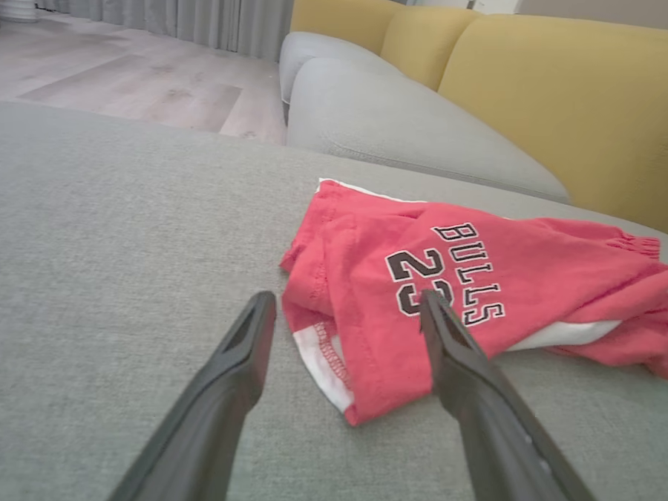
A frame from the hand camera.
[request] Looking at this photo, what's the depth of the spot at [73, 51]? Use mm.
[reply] In this image, the depth of the spot at [73, 51] is roughly 2056mm.
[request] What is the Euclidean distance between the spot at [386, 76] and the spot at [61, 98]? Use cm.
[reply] The vector from the spot at [386, 76] to the spot at [61, 98] has a length of 124.3cm.
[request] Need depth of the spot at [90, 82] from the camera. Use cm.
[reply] From the lens, the spot at [90, 82] is about 168.2cm away.
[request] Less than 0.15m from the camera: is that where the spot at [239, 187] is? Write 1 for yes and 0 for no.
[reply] 0
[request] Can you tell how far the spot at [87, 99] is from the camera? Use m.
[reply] Measured from the camera, the spot at [87, 99] is 1.474m away.
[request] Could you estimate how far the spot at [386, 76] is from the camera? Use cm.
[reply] The distance between the lens and the spot at [386, 76] is 127.0cm.
